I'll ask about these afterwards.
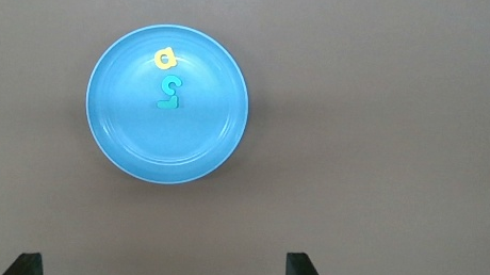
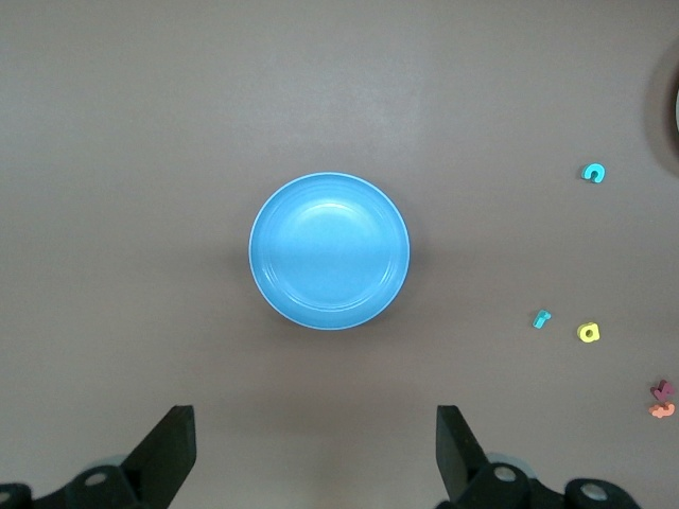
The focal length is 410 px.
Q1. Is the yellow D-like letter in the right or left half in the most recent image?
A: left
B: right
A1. B: right

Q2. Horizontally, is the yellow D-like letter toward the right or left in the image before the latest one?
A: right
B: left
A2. B: left

